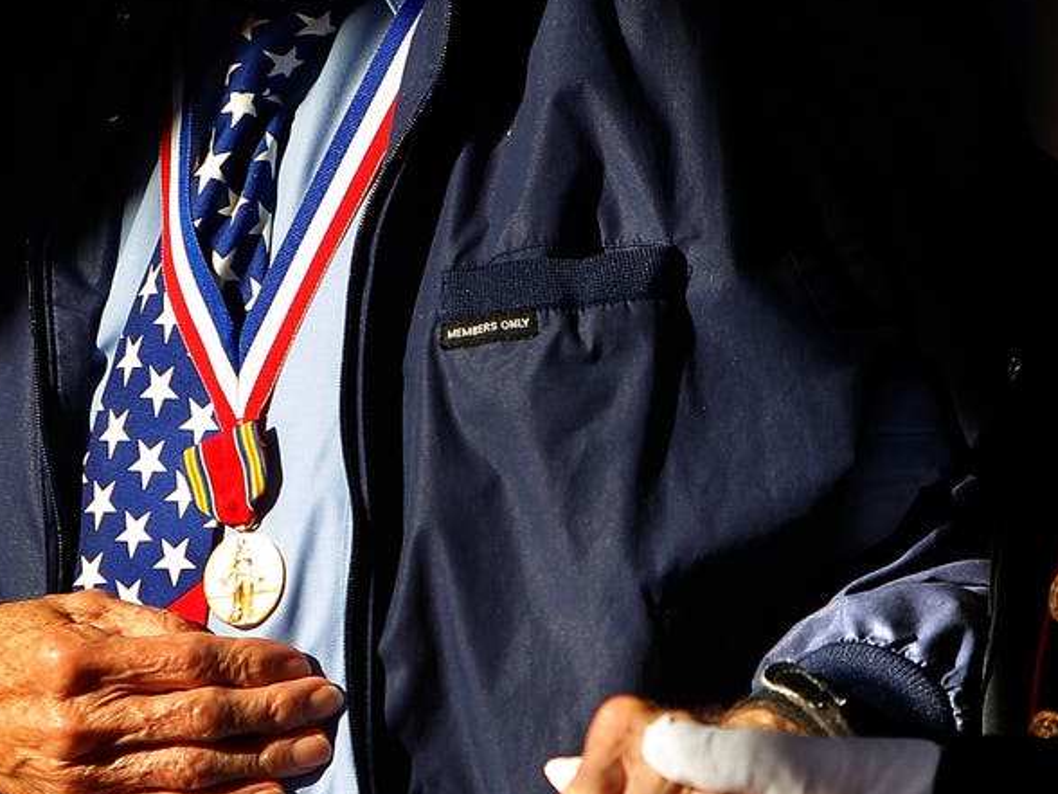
Tell me the distance from the viewpoint to the american flag necktie. (Unit: feet) Just the number. 4.3
Between the ribbed jacket cuff near 882,692 and the american flag necktie near 157,501, how far is it? (Unit: feet) Just the number. 1.3
What's the length of the vector from pixel 655,13 to pixel 114,467? (Unit: feet) Just the number. 1.1
Looking at this photo, would you say the ribbed jacket cuff near 882,692 is nearer to the camera than pixel 114,467? yes
Please tell me the depth of pixel 1001,146 as seen from the camera. (Unit: feet) Just the number. 4.1
Let me know the depth of pixel 655,13. (Unit: feet) Just the number. 4.1
